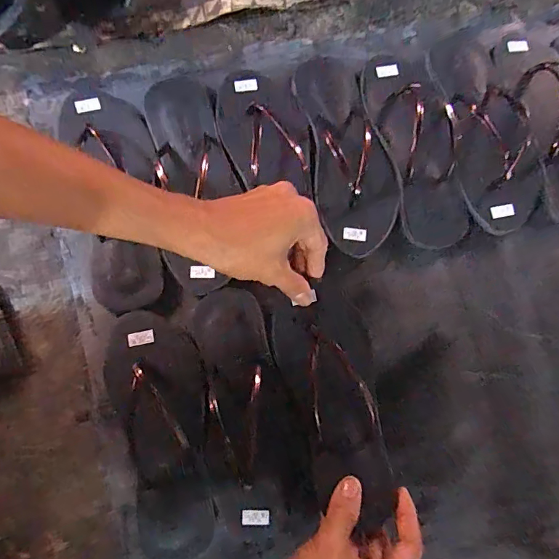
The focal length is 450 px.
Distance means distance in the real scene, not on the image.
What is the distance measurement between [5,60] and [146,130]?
183mm

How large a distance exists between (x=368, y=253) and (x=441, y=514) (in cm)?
25.7

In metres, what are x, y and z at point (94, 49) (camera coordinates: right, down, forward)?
(-0.209, -0.260, 0.509)

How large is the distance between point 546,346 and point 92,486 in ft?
1.560

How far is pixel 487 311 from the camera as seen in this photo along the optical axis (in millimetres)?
478

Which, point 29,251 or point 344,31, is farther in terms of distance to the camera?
point 344,31

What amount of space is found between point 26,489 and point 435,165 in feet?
1.697

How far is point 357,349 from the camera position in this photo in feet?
1.457

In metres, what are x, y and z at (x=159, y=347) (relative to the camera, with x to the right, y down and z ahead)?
(-0.119, 0.068, 0.447)

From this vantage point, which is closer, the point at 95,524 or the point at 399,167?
the point at 95,524

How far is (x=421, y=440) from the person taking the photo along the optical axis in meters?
0.432

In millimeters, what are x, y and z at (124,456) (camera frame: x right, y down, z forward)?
(-147, 168, 428)

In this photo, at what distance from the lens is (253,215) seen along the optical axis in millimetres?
353

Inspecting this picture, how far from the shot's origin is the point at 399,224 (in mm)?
477

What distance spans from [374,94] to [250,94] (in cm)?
13.9

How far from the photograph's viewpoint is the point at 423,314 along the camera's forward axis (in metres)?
0.471

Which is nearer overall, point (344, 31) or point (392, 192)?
point (392, 192)

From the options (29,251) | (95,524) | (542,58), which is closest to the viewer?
(95,524)

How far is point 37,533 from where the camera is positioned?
0.410 meters

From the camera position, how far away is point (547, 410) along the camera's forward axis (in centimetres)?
46.0

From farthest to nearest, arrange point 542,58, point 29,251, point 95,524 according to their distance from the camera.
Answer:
1. point 542,58
2. point 29,251
3. point 95,524

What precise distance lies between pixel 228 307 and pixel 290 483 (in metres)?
0.173

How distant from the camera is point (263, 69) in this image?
50.0 centimetres
